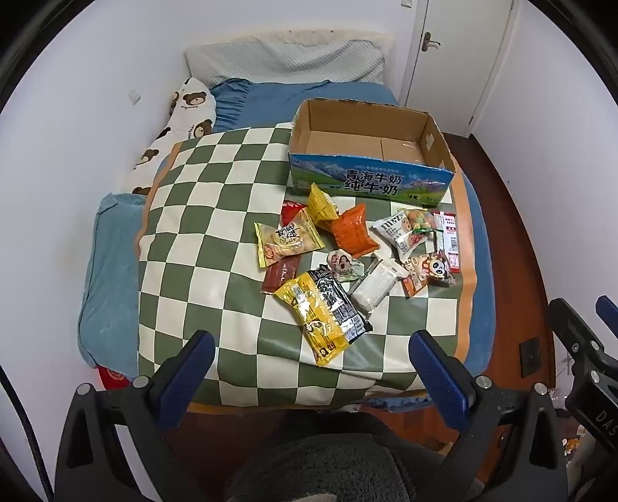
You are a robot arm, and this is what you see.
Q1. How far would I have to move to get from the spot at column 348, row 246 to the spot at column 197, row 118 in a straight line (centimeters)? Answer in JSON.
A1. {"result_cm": 131.0}

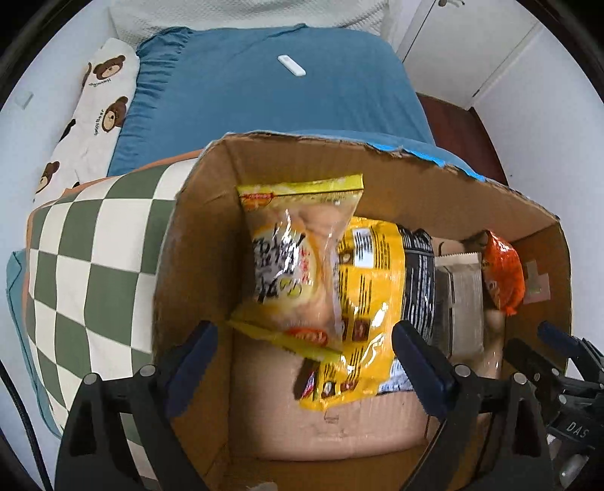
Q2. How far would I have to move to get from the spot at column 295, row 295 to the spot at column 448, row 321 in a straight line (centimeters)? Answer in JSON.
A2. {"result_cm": 14.3}

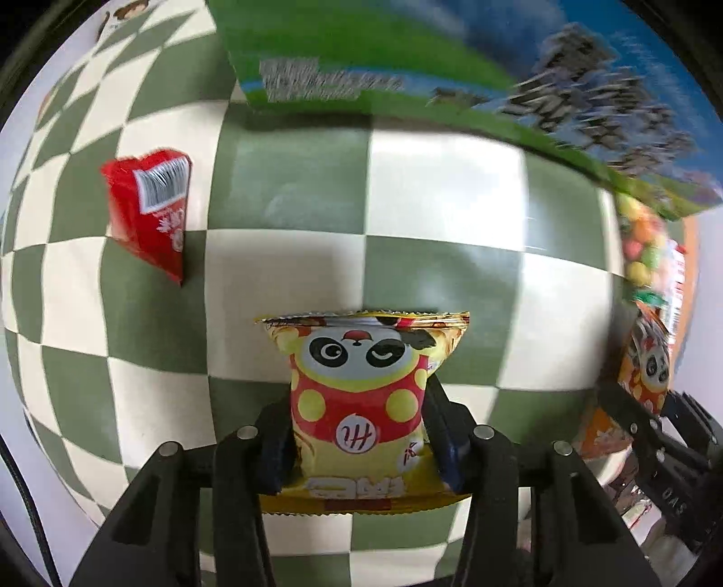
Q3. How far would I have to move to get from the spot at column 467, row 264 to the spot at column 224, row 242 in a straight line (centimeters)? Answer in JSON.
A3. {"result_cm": 11.2}

